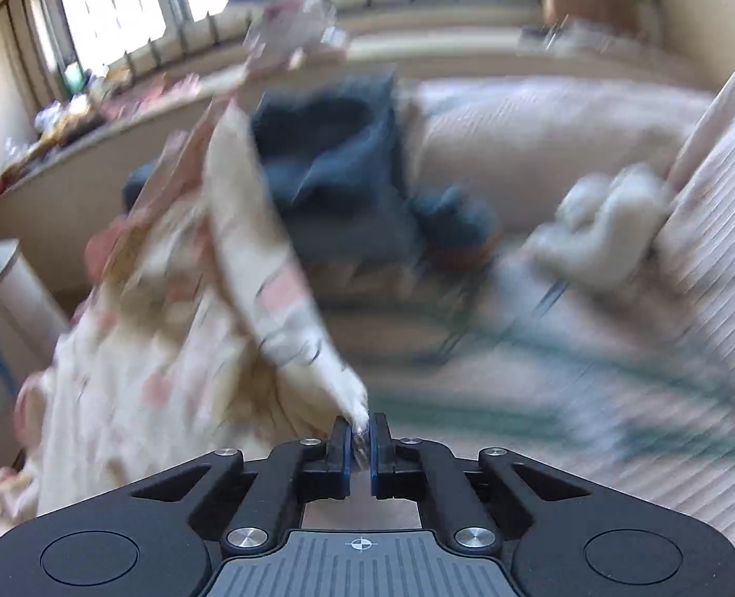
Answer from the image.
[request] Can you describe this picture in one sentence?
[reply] A black gripper pinches and lifts a cream printed cloth in a cluttered room, with other fabric items lying on a pale striped cover behind it.
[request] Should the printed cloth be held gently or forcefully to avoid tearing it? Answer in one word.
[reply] Gently
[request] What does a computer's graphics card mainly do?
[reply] Renders images for display
[request] Let me check the distance from the spot at x=504, y=219 to the cream printed garment at pixel x=164, y=346. Measure in metres.
[reply] My estimate is 0.298 meters.
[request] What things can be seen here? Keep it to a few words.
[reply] Gripper, printed cloth, blue fabric, white bundle, striped cover, window
